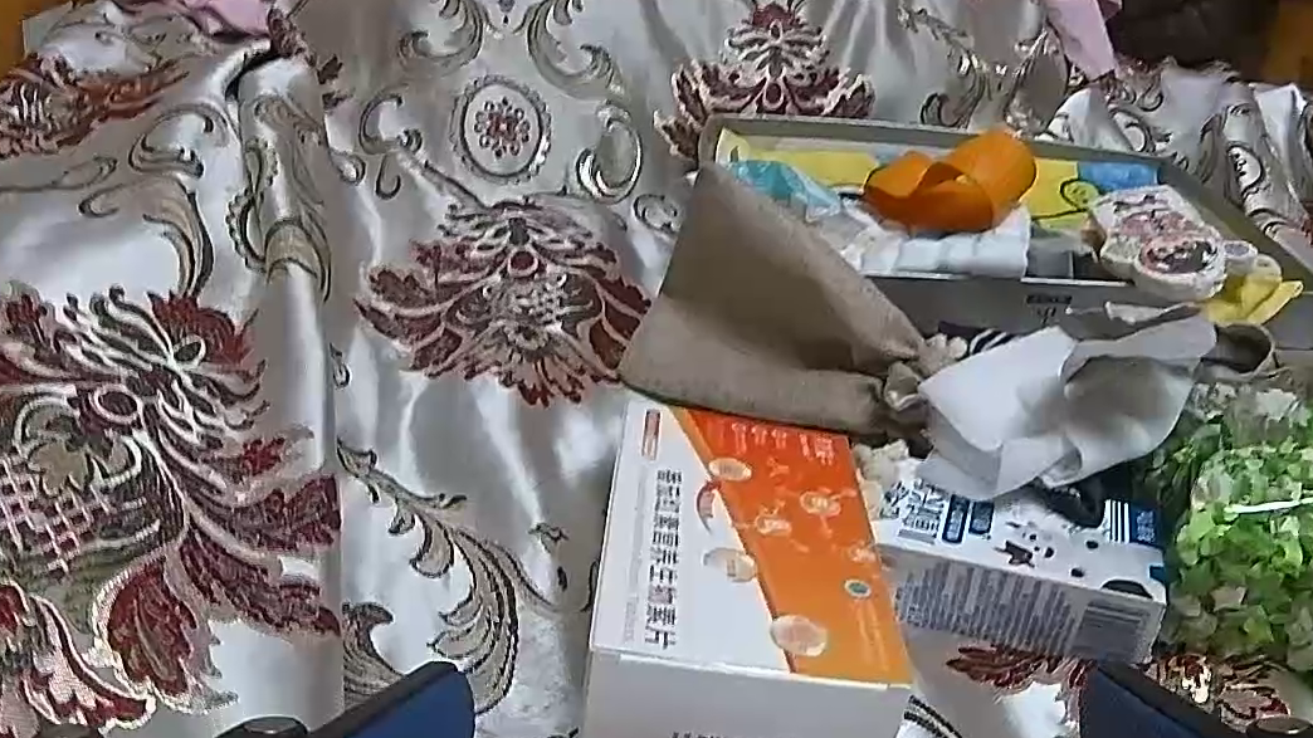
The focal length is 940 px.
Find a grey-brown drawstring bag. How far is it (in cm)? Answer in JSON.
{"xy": [766, 307], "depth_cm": 39.0}
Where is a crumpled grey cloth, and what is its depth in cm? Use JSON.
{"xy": [1068, 401], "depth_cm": 32.4}
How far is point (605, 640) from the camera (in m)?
0.208
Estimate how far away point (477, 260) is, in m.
0.446
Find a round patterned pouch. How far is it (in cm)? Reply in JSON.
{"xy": [1158, 231], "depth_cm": 45.2}
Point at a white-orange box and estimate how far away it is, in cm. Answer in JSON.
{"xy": [741, 596], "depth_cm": 23.4}
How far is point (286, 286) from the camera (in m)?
0.285
